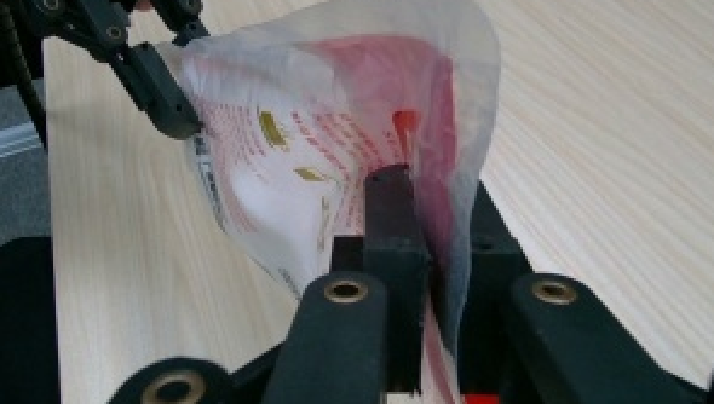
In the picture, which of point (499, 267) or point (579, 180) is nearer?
point (499, 267)

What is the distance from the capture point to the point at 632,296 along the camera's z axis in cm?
28.1

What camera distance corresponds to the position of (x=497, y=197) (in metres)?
0.33

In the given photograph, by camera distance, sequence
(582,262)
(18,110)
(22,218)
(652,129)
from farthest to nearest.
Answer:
(18,110) → (22,218) → (652,129) → (582,262)

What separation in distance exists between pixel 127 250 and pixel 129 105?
0.14 m

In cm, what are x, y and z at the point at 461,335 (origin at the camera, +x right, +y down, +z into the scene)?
(1.6, 2.1, 8.2)

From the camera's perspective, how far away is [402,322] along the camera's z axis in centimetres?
8.0

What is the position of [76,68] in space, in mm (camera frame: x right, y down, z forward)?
(-234, -111, 437)

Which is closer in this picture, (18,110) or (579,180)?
(579,180)

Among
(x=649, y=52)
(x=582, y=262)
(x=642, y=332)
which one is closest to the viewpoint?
(x=642, y=332)

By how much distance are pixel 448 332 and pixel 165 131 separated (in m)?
0.17

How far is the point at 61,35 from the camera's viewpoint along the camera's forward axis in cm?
19.5

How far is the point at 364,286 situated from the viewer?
0.07 metres

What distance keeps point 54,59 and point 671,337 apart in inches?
19.48

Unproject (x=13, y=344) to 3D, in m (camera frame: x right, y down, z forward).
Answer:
(-0.234, 0.097, 0.366)

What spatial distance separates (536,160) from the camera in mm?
344

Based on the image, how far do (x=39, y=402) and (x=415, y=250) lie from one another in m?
0.37

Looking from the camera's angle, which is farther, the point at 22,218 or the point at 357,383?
the point at 22,218

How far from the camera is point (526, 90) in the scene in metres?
0.39

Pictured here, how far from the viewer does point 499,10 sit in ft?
1.48

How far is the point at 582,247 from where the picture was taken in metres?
0.30

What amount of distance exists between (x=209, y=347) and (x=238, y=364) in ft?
0.06

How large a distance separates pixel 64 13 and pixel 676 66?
410 millimetres
